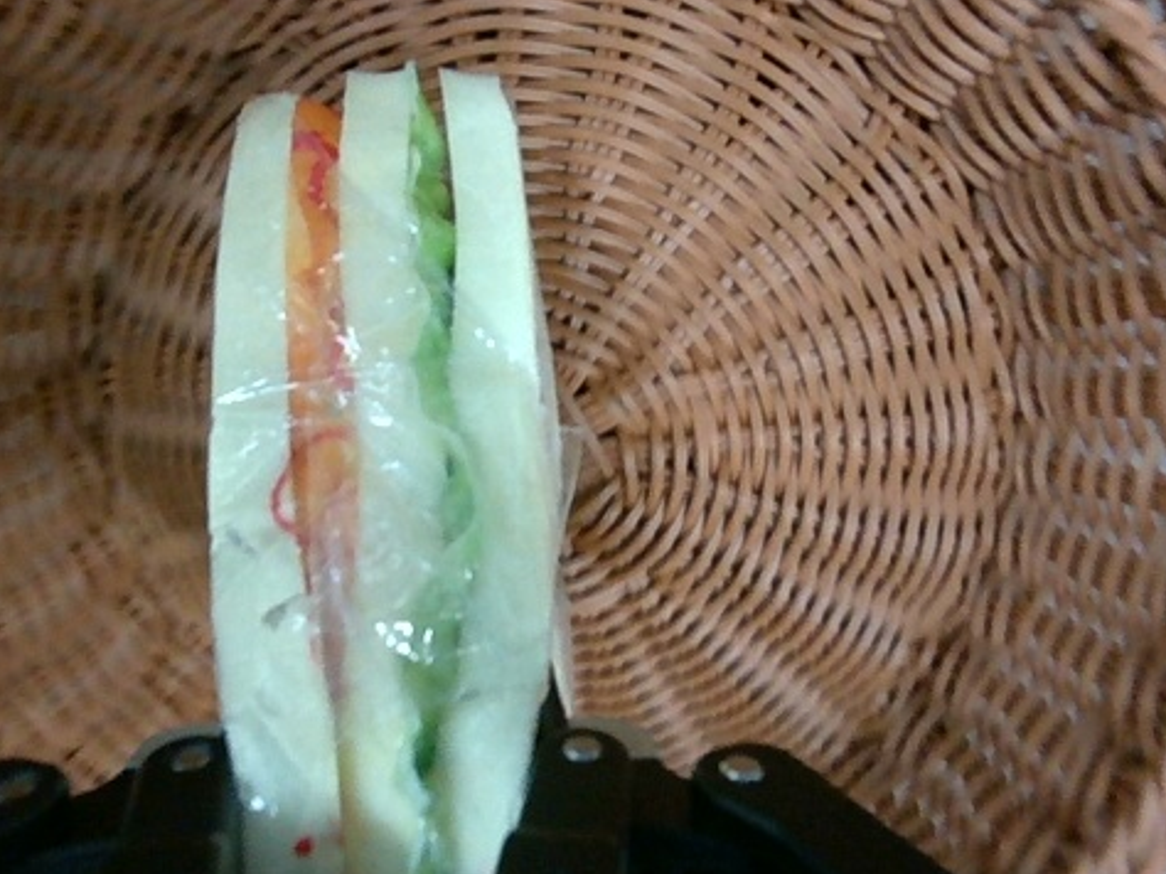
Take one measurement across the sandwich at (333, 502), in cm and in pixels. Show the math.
Actual size: about 4.5 cm
Edge pixels: (207, 502), (562, 502)
Size in the image = 562 - 207 = 355 px
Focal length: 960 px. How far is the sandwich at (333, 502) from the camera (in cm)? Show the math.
Distance from the camera = focal length * actual size / size in the image = 960 * 4.5 / 355 = 12.2 cm
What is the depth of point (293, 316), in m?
0.123
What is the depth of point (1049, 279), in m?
0.197
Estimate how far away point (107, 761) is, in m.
0.138
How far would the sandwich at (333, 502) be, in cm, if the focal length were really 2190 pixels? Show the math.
Distance from the camera = focal length * actual size / size in the image = 2190 * 4.5 / 355 = 27.8 cm
